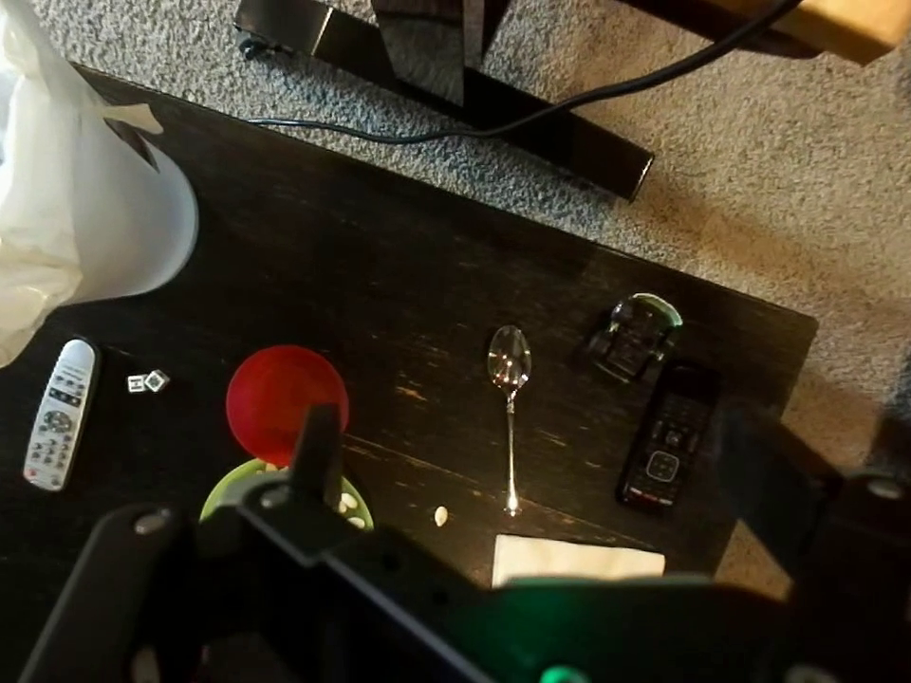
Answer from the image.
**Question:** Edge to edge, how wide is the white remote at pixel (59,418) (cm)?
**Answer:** About 5.1 centimetres.

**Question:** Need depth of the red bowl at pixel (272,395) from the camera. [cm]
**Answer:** About 71.4 centimetres.

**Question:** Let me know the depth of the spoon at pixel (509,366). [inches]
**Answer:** About 27.4 inches.

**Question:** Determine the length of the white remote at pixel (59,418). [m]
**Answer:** About 0.170 metres.

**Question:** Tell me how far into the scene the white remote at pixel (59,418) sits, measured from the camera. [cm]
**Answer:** About 74.2 centimetres.

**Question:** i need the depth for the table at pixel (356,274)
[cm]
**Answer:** About 70.6 centimetres.

